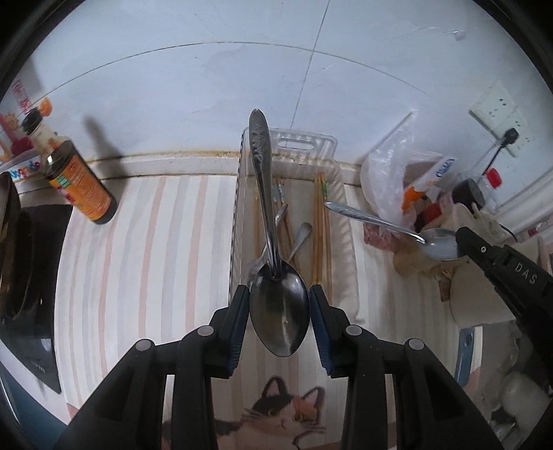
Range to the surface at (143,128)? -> 0.244 m.
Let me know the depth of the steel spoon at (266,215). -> 0.117 m.
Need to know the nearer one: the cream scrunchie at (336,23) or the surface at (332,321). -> Not in the image.
